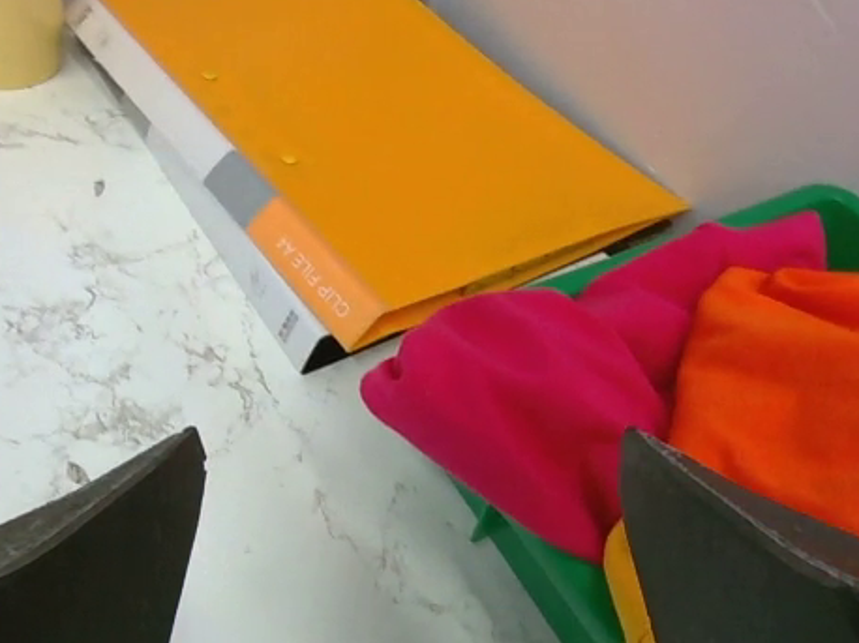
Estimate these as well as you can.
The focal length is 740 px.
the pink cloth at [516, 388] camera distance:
206 millimetres
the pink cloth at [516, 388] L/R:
Right
